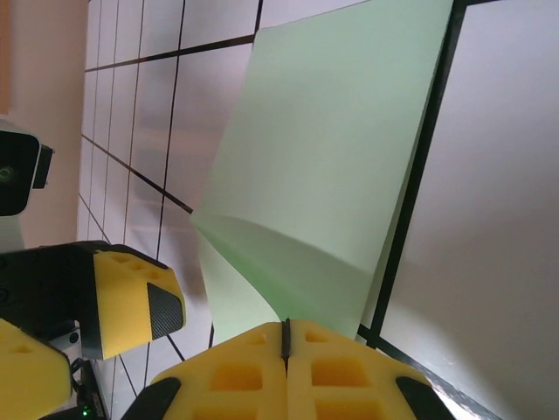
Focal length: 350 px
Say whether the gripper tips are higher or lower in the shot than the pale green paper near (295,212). Lower.
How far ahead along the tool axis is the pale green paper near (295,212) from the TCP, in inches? ~2.3 inches.
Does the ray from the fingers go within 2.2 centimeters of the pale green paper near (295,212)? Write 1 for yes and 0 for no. 1
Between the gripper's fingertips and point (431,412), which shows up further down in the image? Point (431,412).
